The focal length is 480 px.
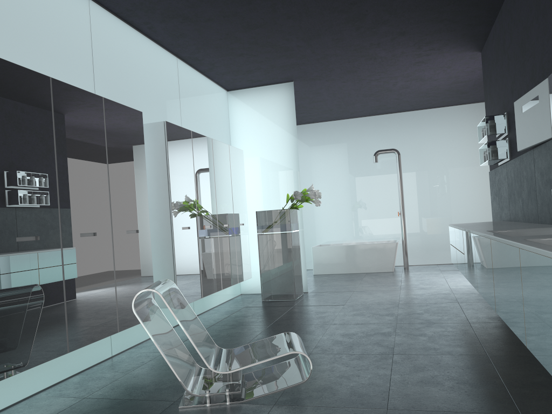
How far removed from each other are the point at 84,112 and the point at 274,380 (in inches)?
110

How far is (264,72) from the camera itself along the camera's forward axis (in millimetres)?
7946

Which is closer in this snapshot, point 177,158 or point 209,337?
point 209,337

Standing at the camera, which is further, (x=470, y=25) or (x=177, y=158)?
(x=470, y=25)

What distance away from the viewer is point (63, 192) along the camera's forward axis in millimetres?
3884

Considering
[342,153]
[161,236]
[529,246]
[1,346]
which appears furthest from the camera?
[342,153]

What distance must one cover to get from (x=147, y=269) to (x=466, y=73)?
6.92 meters

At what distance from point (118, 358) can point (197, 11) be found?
3.95 metres

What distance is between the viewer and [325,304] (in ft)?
23.7

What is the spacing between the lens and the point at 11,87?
3433mm

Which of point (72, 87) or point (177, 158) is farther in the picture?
point (177, 158)

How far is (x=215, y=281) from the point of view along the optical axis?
266 inches

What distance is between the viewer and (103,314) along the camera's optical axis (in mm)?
4266

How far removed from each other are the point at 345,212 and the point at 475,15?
6.48 metres

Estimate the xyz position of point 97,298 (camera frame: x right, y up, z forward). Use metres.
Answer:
(-1.57, -0.72, 4.21)

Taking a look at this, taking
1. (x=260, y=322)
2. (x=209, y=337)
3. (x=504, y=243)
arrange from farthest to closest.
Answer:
(x=260, y=322) > (x=209, y=337) > (x=504, y=243)

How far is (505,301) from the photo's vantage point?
3040 mm

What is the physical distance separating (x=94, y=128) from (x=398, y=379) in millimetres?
3371

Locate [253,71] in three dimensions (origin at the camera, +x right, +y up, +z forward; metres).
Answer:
(-0.38, 2.40, 7.85)

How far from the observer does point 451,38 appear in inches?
275

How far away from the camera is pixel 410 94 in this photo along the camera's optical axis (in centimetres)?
1006

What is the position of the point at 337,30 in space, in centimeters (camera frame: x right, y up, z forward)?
(83, 250, 640)

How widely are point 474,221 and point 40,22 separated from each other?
32.6ft
